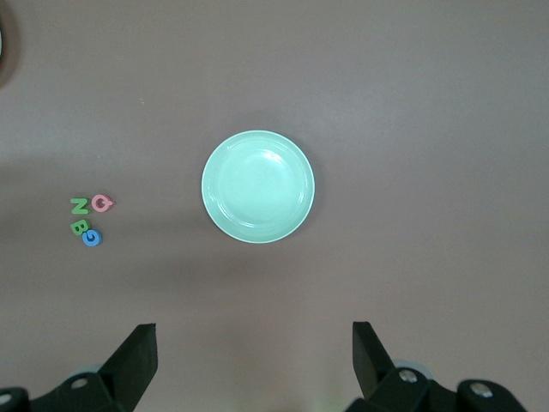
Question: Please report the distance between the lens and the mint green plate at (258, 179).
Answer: 60.2 cm.

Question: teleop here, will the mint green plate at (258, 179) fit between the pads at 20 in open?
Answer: Yes.

